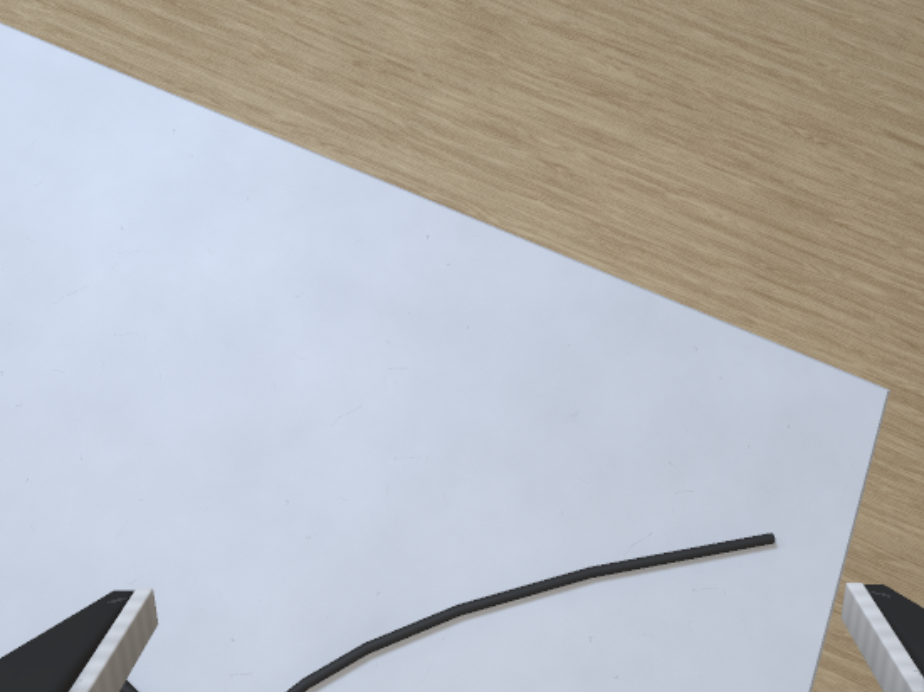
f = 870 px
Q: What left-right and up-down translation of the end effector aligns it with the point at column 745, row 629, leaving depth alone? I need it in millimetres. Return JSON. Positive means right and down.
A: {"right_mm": 112, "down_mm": 197}
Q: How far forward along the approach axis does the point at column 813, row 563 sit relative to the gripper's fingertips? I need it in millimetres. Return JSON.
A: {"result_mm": 262}
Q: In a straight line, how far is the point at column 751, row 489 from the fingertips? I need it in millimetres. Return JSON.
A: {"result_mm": 343}
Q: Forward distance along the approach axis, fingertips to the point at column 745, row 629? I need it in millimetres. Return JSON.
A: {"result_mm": 241}
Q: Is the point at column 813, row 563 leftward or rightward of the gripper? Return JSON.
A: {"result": "right"}
